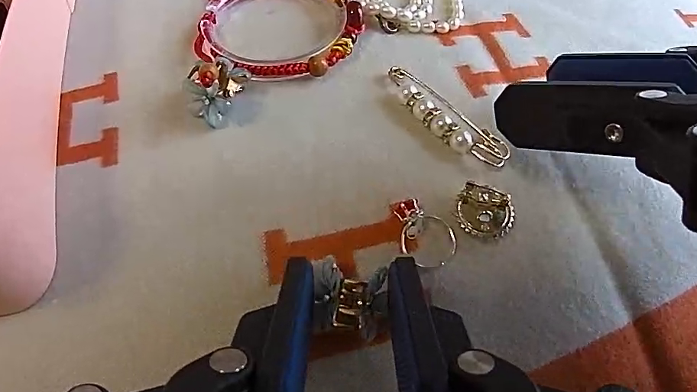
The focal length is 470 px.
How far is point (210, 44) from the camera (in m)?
0.17
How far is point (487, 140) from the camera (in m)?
0.16
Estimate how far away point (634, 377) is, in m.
0.11
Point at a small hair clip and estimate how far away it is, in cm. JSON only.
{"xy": [441, 117], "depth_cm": 16.1}
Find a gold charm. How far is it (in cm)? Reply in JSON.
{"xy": [483, 210], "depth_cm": 14.3}
